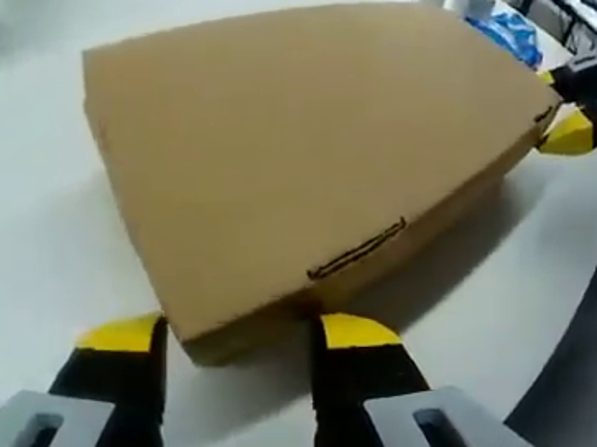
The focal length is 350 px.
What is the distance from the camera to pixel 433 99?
6.26 inches

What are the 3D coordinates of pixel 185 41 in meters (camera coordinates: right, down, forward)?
(-0.055, -0.089, 0.149)

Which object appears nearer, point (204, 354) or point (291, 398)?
point (204, 354)

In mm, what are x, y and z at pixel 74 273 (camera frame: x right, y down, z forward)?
(-125, 34, 168)

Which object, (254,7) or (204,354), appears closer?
(204,354)

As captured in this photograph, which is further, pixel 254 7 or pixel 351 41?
pixel 254 7

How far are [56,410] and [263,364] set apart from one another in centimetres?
12.4

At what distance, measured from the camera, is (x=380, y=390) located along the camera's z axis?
76 millimetres

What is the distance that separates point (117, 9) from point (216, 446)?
18.29 inches

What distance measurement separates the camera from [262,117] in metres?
0.128

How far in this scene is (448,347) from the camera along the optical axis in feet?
0.626

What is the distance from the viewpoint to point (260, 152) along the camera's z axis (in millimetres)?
119

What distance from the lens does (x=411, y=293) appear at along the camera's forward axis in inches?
8.13

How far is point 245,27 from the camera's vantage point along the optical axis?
0.540 ft

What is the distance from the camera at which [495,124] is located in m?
0.161

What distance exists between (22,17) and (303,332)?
0.523m

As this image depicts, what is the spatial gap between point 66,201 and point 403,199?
0.199 m

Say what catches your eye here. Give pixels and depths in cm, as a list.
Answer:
- closed cardboard shoe box (310, 142): 12.6 cm
